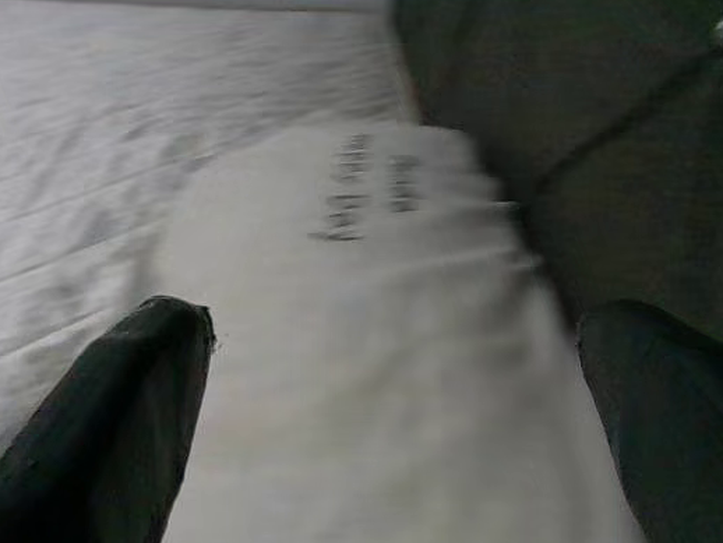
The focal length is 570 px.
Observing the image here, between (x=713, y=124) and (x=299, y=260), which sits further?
(x=299, y=260)

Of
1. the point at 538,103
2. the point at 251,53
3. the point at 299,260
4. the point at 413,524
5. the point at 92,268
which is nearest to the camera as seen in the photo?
the point at 413,524

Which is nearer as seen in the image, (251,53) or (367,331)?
(367,331)

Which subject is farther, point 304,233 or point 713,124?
point 304,233

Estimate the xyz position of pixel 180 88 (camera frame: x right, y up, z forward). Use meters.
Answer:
(-0.285, 0.287, 0.894)

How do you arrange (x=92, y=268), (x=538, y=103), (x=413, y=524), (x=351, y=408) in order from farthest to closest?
(x=92, y=268), (x=538, y=103), (x=351, y=408), (x=413, y=524)

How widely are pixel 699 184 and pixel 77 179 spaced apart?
2.201 feet

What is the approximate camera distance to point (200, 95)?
878 millimetres

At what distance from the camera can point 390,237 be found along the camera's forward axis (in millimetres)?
352

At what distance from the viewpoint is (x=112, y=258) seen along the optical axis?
1.927 feet

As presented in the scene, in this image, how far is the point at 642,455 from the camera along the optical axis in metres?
0.08

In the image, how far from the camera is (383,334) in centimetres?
28.9

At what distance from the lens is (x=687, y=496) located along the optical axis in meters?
0.07

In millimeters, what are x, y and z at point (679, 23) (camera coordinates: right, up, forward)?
(141, 111, 258)

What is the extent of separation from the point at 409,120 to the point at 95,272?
0.49 m

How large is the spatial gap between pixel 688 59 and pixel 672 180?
0.170 feet

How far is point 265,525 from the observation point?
227mm

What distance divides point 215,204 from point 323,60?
2.112 feet

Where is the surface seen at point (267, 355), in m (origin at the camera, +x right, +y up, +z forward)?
(-0.048, -0.043, 0.287)

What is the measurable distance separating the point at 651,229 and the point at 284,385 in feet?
0.62

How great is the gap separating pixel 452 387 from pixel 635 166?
144 mm

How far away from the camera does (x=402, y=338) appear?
0.944ft

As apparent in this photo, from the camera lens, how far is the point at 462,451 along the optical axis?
0.791 feet
